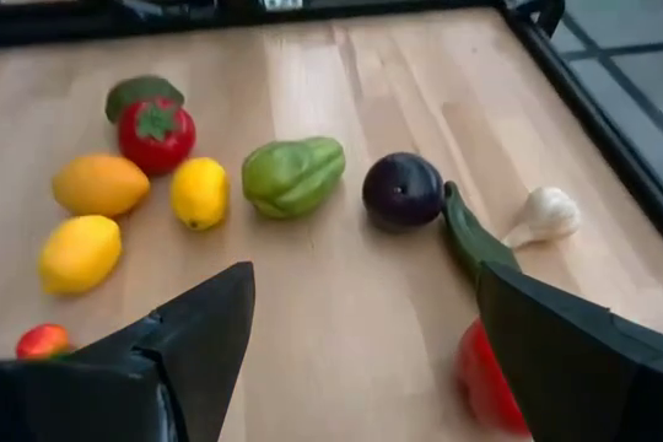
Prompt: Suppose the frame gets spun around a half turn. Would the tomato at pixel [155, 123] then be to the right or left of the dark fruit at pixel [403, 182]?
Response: right

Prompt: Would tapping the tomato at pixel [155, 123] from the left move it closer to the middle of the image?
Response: yes

